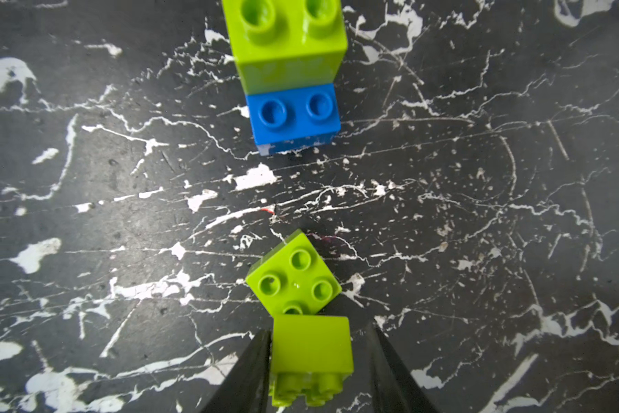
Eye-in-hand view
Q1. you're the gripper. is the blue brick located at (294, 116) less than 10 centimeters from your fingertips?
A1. Yes

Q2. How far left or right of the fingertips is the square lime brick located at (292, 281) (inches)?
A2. 0.5 inches to the left

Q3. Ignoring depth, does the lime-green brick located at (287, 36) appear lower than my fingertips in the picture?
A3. No

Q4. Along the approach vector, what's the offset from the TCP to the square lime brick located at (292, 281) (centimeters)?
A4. Approximately 1.4 centimeters

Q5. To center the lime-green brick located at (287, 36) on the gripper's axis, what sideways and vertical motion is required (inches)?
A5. 0.4 inches to the left, 3.9 inches up

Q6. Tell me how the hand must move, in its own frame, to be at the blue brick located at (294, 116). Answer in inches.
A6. 0.4 inches to the left, 3.1 inches up, 0.9 inches forward

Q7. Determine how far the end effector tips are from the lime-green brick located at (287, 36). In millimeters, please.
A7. Approximately 100 millimeters

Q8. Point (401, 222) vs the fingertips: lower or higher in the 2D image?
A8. Higher

